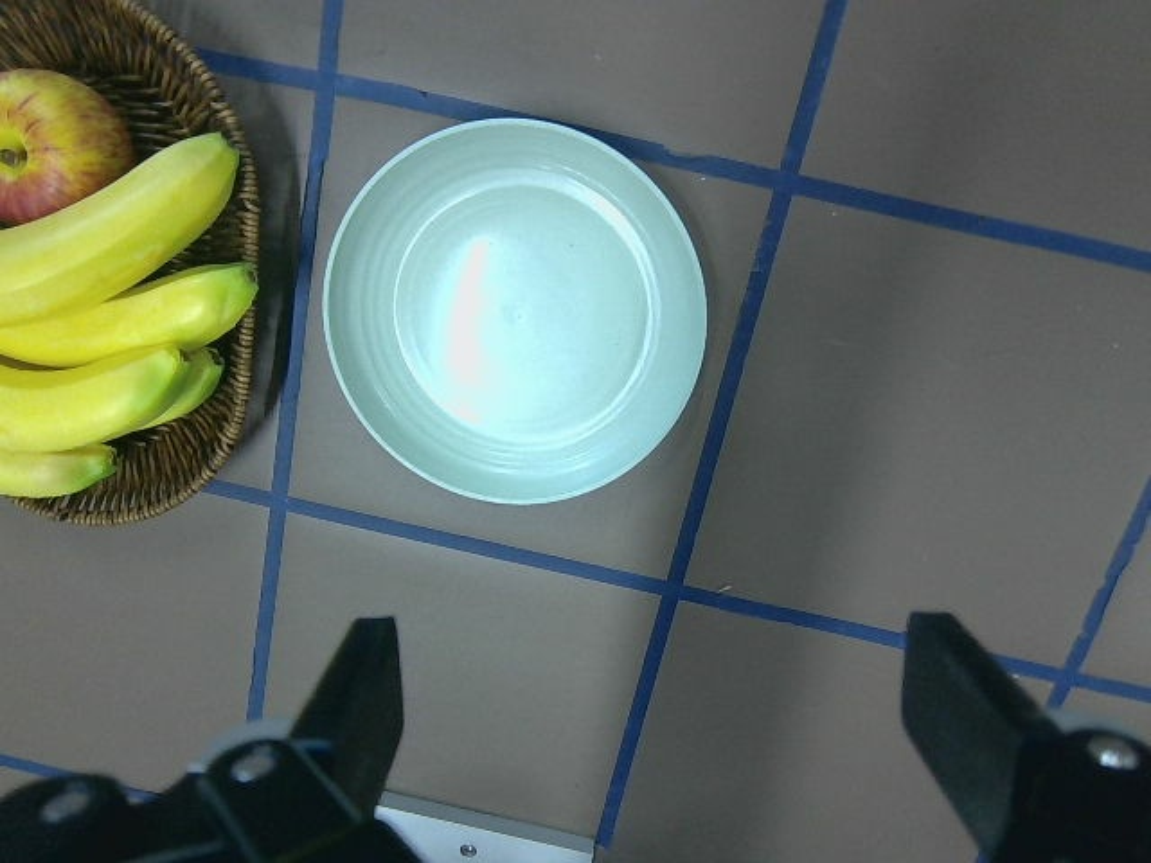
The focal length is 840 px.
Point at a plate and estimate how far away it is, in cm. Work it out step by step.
Position in the image: (517, 304)
Edge pixels: (515, 119), (515, 502)
Apparent size = 502 - 119 = 383 px
Real size ≈ 19.6 cm
Depth = focal length · real size / apparent size = 840 · 19.6 / 383 = 43.0 cm
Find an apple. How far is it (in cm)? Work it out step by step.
Position in the image: (65, 142)
Edge pixels: (67, 76), (67, 204)
Apparent size = 204 - 76 = 128 px
Real size ≈ 6.0 cm
Depth = focal length · real size / apparent size = 840 · 6.0 / 128 = 39.4 cm
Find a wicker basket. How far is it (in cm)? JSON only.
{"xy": [110, 44], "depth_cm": 40.9}
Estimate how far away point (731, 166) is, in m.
0.423
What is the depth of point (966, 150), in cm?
41.3
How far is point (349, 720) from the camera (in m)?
0.117
